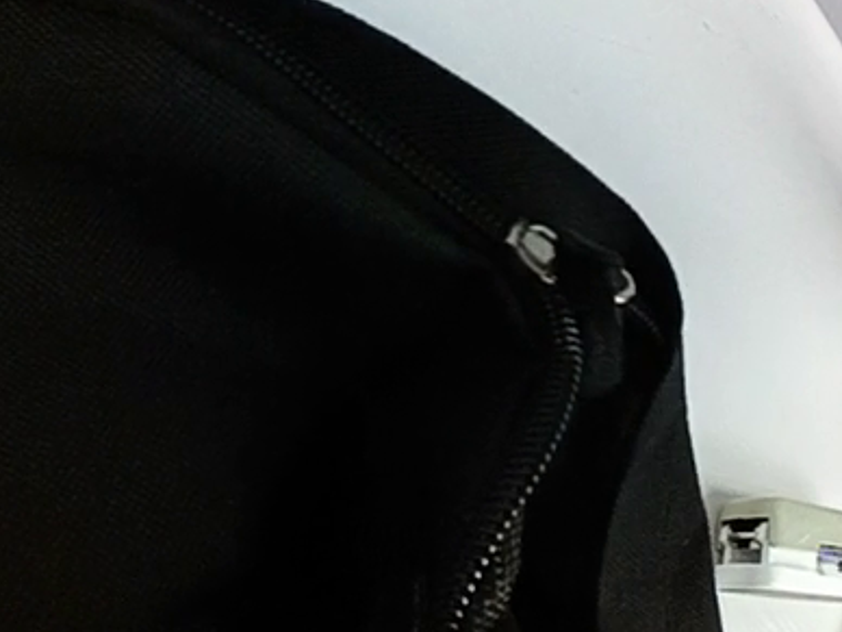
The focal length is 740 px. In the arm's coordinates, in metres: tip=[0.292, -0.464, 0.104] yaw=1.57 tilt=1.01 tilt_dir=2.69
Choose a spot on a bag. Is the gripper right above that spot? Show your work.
Bag: at (231, 405)
Spot straight below the gripper: (297, 568)
Offset right in the picture ~ -0.018 m
Offset up in the picture ~ 0.032 m
Picture right, in the arm's axes = (cos(yaw), sin(yaw)) = (cos(1.57), sin(1.57)) = (0.001, 1.000)
Picture up, in the arm's axes = (-sin(yaw), cos(yaw)) = (-1.000, 0.001)
Move = offset right * picture right + offset up * picture up = -0.018 * (0.001, 1.000) + 0.032 * (-1.000, 0.001) = (-0.032, -0.018) m
Target = tip + move = (0.292, -0.464) + (-0.032, -0.018) = (0.260, -0.482) m
Distance to move = sqrt((-0.032)**2 + (-0.018)**2) = 0.037 m
Lined up (within 0.02 m)? 0.037 >= 0.02, so no
